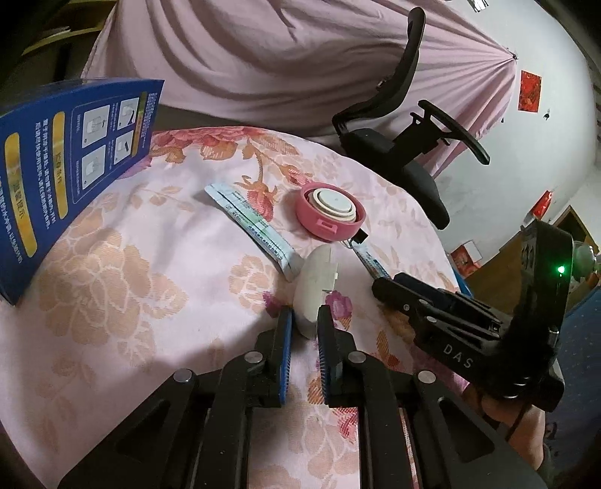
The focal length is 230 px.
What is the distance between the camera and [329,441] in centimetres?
8.3

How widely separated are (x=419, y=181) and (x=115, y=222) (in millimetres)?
688

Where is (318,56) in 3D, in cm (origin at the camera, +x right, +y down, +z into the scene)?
(6.7, -75.1, 64.1)

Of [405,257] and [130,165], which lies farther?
[405,257]

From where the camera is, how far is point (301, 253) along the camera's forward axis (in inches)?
6.33

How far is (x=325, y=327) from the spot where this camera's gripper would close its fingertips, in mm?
38

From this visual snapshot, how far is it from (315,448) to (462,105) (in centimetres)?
142.8

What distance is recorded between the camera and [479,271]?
0.748m

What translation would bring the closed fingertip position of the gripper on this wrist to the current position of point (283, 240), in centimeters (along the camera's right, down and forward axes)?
(-1.1, -4.3, 1.9)

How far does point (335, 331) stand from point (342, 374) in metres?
0.025

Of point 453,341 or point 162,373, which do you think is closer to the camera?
point 162,373

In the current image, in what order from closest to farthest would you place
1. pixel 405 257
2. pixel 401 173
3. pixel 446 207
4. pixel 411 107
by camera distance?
pixel 405 257 < pixel 401 173 < pixel 411 107 < pixel 446 207

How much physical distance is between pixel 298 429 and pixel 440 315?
0.355 feet

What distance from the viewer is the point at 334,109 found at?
0.836m

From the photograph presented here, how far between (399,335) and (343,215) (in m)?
0.100

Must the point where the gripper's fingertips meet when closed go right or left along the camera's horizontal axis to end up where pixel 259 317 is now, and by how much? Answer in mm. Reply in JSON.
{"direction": "left", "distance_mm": 20}

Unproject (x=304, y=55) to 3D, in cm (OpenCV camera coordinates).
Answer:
(1.4, -74.7, 63.2)

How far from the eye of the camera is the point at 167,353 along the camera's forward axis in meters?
0.078

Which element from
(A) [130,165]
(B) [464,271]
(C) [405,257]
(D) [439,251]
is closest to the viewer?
(A) [130,165]

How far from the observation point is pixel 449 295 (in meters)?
0.171

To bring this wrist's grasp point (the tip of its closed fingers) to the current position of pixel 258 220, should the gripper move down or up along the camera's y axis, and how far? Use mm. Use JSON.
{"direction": "up", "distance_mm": 55}

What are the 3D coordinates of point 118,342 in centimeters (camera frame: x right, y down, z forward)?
(-7.6, 3.7, 6.8)

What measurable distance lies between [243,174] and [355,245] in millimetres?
117

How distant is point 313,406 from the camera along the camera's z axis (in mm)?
92

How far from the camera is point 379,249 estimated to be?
229 millimetres

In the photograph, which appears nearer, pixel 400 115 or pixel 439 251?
pixel 439 251

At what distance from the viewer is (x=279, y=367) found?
2.85 inches
